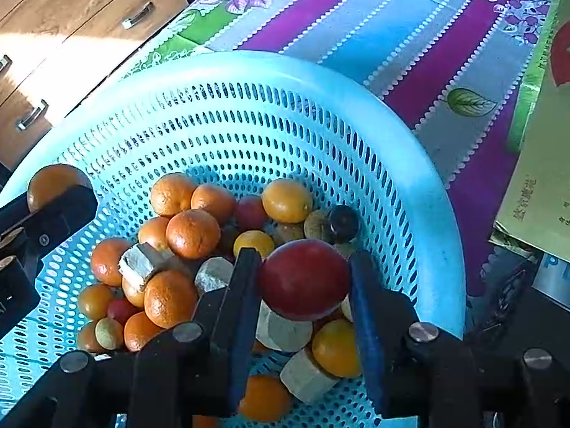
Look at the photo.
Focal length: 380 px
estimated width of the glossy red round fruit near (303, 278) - 2.6cm
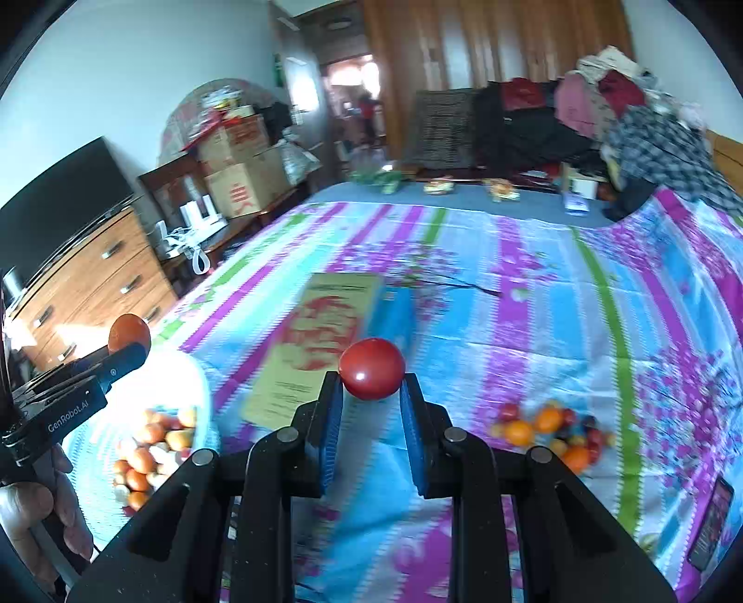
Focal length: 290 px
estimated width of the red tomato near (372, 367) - 2.6cm
